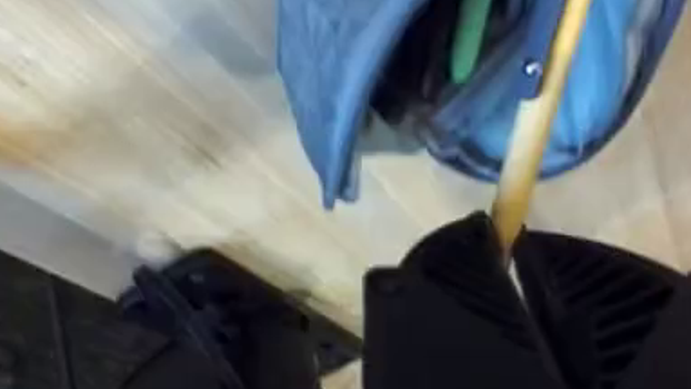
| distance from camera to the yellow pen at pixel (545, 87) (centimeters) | 17 |
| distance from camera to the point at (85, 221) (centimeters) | 33 |
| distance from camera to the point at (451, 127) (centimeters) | 28 |
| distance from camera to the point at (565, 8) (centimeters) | 16 |
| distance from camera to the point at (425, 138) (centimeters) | 29 |
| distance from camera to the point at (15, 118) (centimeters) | 27 |
